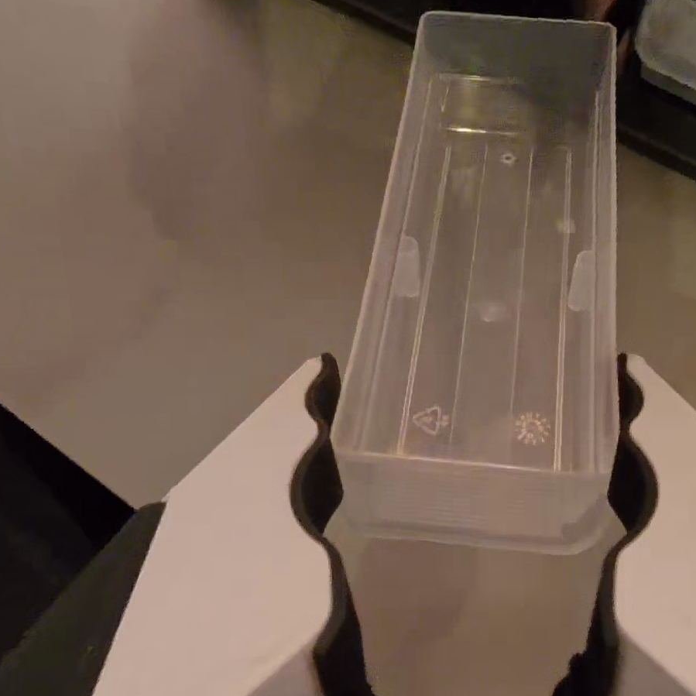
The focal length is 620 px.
| 3D dist the point at <256, 188> to the point at <622, 516> | 7.6 inches. |
| the point at <274, 480>–the point at <498, 540> distance | 1.9 inches. |
| the point at <622, 516> depth from viewpoint | 3.9 inches. |
| the point at <256, 188> range from camera | 10.0 inches. |
| the point at <225, 317> to the point at <334, 402> dist | 4.8 inches. |
| closest to lens, the point at <274, 480> or the point at <76, 182> | The point at <274, 480>. |
| camera-to-point at <498, 540> distance | 4.6 inches. |
| greater camera distance (the point at <225, 317>, the point at <334, 402>) | The point at <225, 317>. |
